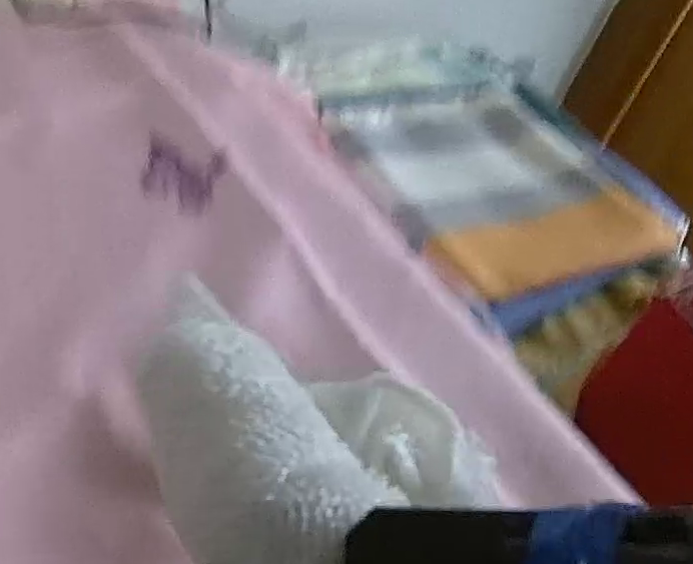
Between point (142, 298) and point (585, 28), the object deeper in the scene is point (585, 28).
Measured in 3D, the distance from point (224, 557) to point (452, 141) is 574 mm.
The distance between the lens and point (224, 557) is 131 mm.
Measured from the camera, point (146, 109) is 411 mm away.
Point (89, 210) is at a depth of 345 mm.
